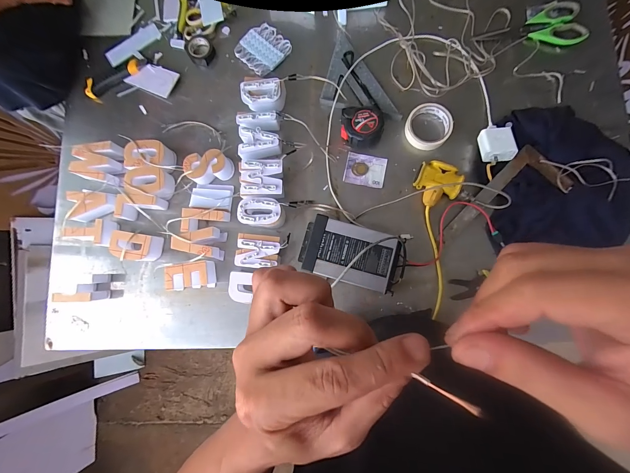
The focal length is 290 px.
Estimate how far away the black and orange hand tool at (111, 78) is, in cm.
65.8
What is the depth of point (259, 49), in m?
0.64
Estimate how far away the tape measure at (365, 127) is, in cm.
59.7
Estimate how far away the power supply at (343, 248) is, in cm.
55.7
